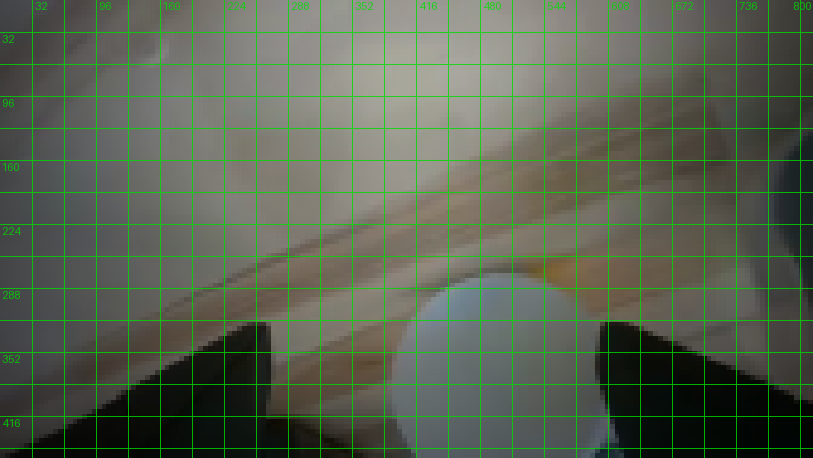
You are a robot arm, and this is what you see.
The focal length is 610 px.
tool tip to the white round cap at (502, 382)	21 mm
